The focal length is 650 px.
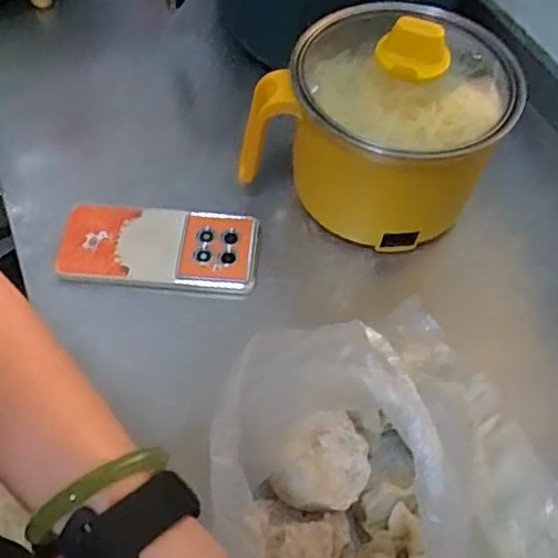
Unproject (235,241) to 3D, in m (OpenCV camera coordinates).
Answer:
(-0.037, -0.031, 0.550)

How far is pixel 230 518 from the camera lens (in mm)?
322

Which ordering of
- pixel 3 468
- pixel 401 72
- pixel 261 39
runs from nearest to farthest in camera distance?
pixel 3 468 < pixel 401 72 < pixel 261 39

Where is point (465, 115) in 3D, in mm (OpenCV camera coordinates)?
(147, -128, 519)

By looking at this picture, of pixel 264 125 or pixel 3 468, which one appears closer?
pixel 3 468

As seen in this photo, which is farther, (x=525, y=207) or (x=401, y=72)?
(x=525, y=207)

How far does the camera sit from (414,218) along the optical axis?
0.572 metres

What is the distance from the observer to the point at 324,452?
426 mm

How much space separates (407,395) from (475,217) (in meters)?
0.384

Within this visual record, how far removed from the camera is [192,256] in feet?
1.787

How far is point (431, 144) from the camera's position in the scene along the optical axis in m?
0.506

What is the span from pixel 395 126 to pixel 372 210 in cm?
7.7

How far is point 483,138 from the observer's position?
19.07 inches

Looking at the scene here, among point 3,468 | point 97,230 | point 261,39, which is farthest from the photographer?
point 261,39

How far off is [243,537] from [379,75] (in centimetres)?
36.3

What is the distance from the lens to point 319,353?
0.324 meters

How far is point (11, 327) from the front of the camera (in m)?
0.281

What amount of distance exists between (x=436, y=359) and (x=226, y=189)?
26.8cm

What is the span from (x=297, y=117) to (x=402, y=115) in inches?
3.56

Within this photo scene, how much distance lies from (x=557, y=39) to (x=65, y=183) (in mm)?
612

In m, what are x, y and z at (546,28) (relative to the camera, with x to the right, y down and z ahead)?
(0.325, -0.305, 0.808)

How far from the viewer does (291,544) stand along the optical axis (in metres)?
0.374

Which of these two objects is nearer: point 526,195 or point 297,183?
point 297,183
